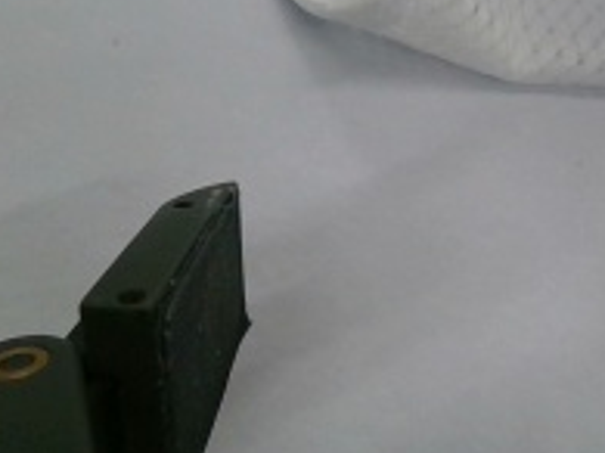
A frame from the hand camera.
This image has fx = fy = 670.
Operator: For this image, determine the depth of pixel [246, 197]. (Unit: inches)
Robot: About 5.8 inches from the camera.
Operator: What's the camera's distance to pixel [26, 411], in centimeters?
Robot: That's 6.4 centimeters.
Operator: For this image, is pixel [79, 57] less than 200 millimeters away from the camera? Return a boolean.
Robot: True
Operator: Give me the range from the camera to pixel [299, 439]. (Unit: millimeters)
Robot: Roughly 129 millimeters from the viewpoint.
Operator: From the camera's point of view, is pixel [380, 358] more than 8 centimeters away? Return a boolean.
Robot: True
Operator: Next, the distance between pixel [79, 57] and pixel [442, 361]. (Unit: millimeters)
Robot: About 103 millimeters.
